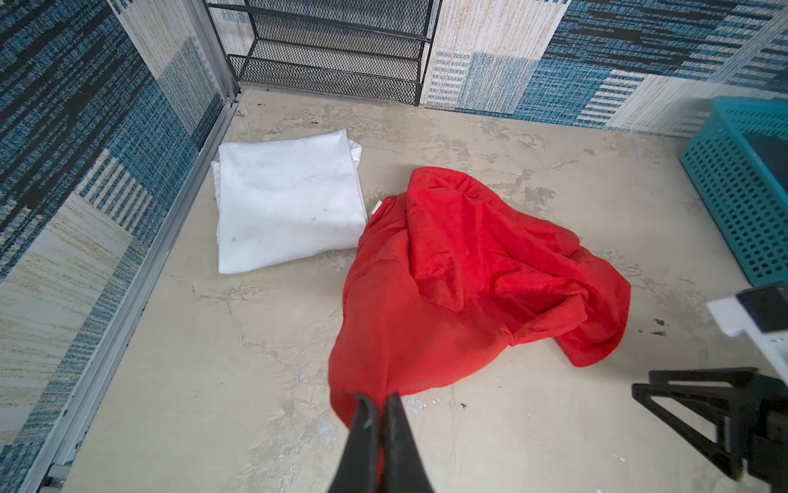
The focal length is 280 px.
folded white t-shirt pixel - (289, 204)
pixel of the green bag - no green bag in view
